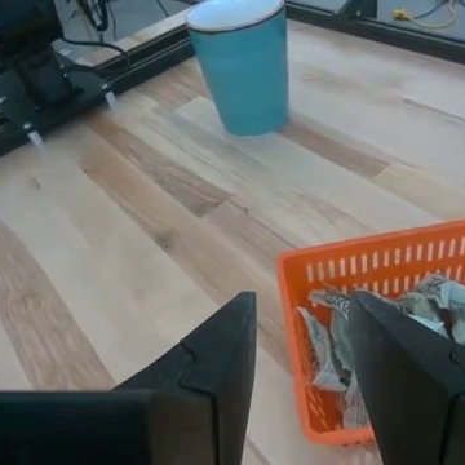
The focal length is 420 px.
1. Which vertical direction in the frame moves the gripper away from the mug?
down
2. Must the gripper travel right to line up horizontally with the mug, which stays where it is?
no
